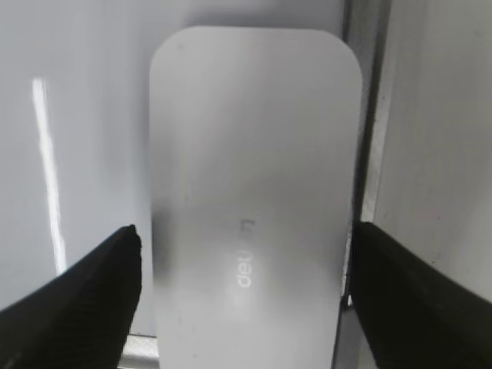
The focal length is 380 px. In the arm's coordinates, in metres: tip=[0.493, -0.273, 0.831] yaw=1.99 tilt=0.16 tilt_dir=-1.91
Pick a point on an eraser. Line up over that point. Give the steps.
Eraser: at (254, 199)
Spot straight below the gripper: (245, 244)
Offset right in the image ≈ 0.003 m
Offset up in the image ≈ 0.016 m
Image right, in the arm's axes = (cos(yaw), sin(yaw)) = (cos(1.99), sin(1.99)) = (-0.407, 0.913)
Image up, in the arm's axes = (-sin(yaw), cos(yaw)) = (-0.913, -0.407)
Move = offset right × image right + offset up × image up = 0.003 × (-0.407, 0.913) + 0.016 × (-0.913, -0.407) = (-0.016, -0.004) m
New position = tip + move = (0.493, -0.273) + (-0.016, -0.004) = (0.477, -0.277) m
Distance to move = √((-0.016)² + (-0.004)²) = 0.016 m
Lined up already (within 0.02 m)? 0.016 < 0.02, so yes
